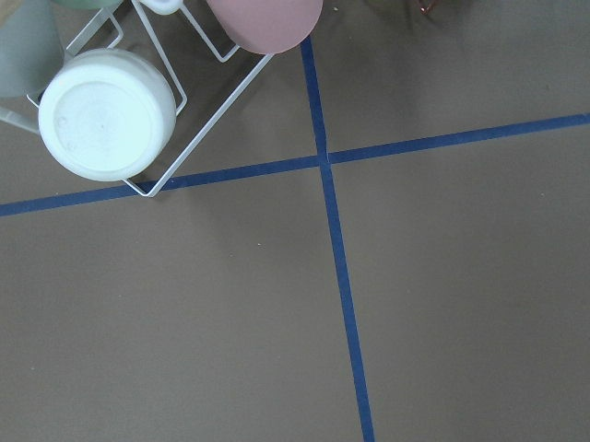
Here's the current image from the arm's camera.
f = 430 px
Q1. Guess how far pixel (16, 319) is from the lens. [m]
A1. 0.366

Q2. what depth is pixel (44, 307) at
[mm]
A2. 367

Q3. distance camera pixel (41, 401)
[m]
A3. 0.368

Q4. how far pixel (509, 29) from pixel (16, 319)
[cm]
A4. 49.6

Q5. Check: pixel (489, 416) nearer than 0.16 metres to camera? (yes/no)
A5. No

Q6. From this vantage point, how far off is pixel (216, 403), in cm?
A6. 37.3

